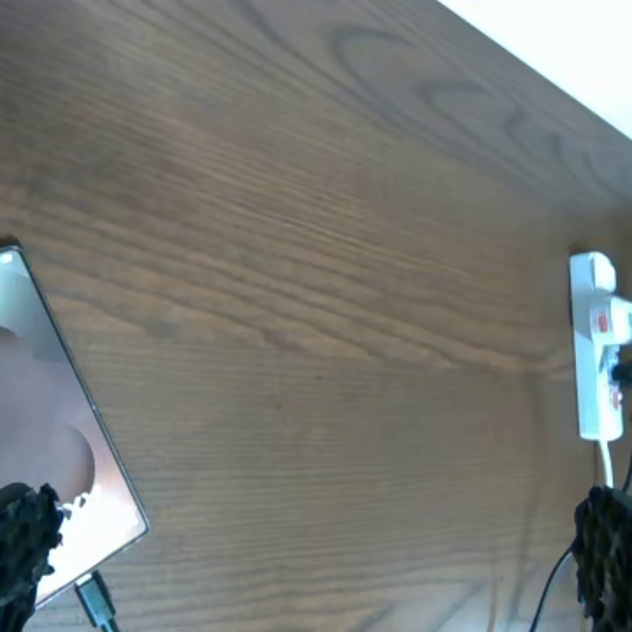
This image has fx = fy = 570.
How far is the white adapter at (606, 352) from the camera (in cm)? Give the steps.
Physical size ≈ 20.4 cm
Edges: (601, 254), (611, 440)
Apparent size = √((611 - 601)² + (440 - 254)²) = 186 px
Depth = focal length × physical size / apparent size = 570 × 20.4 / 186 = 62.5 cm
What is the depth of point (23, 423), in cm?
27.0
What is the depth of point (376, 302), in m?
0.44
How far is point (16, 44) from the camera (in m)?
0.30
